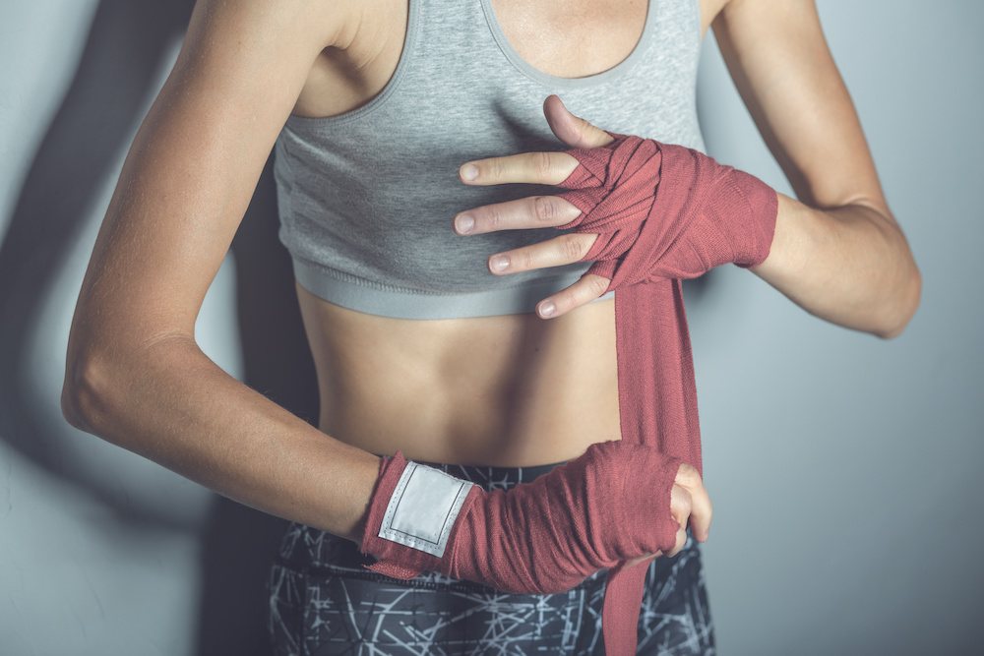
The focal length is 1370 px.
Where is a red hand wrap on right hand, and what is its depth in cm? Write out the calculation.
Pixel: (544, 523)
Endpoints: (367, 553), (668, 500)
Size in pixels = √((668 − 367)² + (553 − 500)²) = 306 px
Actual size ≈ 17.0 cm
Distance from the camera = focal length × actual size / size in pixels = 1370 × 17.0 / 306 = 76.1 cm
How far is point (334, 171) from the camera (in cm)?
88.5
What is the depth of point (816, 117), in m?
1.060
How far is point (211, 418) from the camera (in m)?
0.757
